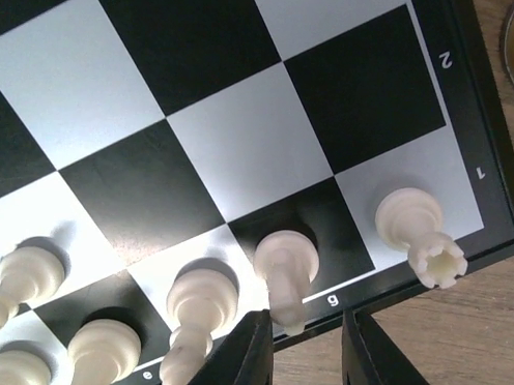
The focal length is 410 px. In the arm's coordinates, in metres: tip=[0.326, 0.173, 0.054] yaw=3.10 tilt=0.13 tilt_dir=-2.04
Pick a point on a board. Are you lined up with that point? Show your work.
Board: at (189, 99)
Spot straight below the gripper: (302, 282)
Error right in the picture ≈ -0.028 m
Error up in the picture ≈ 0.052 m
Picture right, in the arm's axes = (cos(yaw), sin(yaw)) = (cos(3.10), sin(3.10)) = (-0.999, 0.042)
Picture up, in the arm's axes = (-sin(yaw), cos(yaw)) = (-0.042, -0.999)
Move = error right * picture right + error up * picture up = -0.028 * (-0.999, 0.042) + 0.052 * (-0.042, -0.999) = (0.026, -0.053) m
Target = tip + move = (0.326, 0.173) + (0.026, -0.053) = (0.352, 0.120) m
Length of the move = sqrt(0.026^2 + (-0.053)^2) = 0.059 m
Lined up (within 0.02 m)? 0.059 >= 0.02, so no
